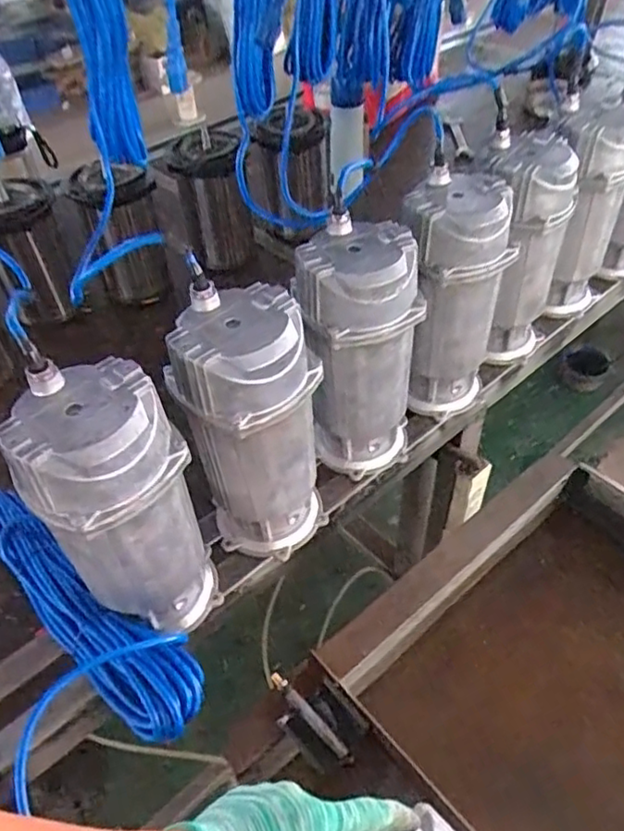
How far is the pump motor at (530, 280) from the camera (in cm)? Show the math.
Edges: (524, 132), (531, 349)
Real span ≈ 29.9 cm
Span in pixels = √((531 − 524)² + (349 − 132)²) = 217 px
Focal length ≈ 630 px
Distance from the camera = focal length × real span / span in pixels = 630 × 29.9 / 217 = 86.8 cm
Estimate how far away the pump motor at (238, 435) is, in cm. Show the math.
Edges: (252, 284), (252, 556)
Real span ≈ 28.4 cm
Span in pixels = 556 − 284 = 272 px
Distance from the camera = focal length × real span / span in pixels = 630 × 28.4 / 272 = 65.8 cm
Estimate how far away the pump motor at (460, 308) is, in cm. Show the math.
Edges: (445, 163), (455, 413)
Real span ≈ 31.9 cm
Span in pixels = √((455 − 445)² + (413 − 163)²) = 250 px
Distance from the camera = focal length × real span / span in pixels = 630 × 31.9 / 250 = 80.4 cm
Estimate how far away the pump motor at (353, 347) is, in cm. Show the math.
Edges: (346, 215), (384, 467)
Real span ≈ 30.0 cm
Span in pixels = √((384 − 346)² + (467 − 215)²) = 255 px
Distance from the camera = focal length × real span / span in pixels = 630 × 30.0 / 255 = 74.1 cm
